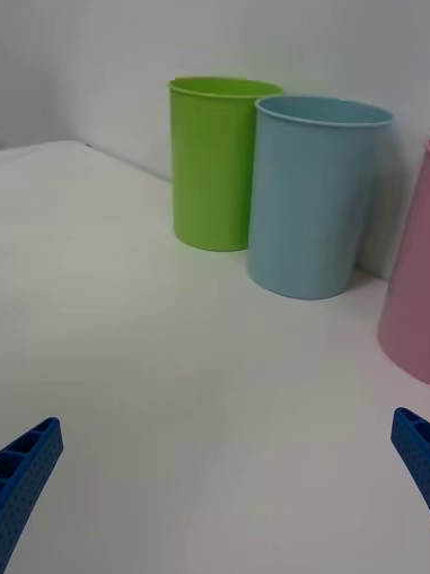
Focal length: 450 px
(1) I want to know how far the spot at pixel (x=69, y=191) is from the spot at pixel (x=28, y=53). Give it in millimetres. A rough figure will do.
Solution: Around 534 mm.
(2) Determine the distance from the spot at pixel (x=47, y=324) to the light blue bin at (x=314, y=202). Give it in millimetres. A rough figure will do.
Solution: Around 339 mm.
